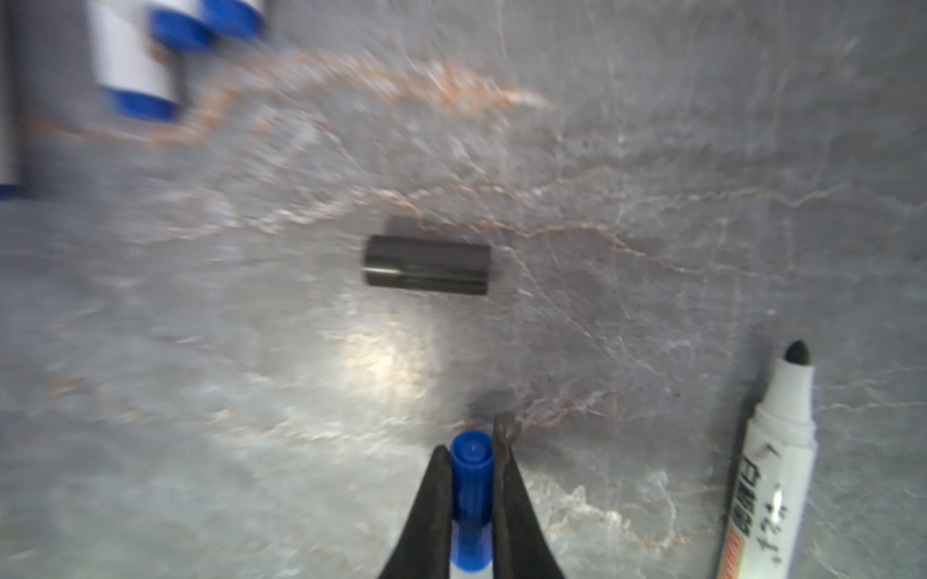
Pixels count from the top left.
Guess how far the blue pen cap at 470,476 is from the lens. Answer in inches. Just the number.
3.2
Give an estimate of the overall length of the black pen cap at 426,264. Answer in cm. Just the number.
3.3
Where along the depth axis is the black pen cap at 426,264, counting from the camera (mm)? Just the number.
86
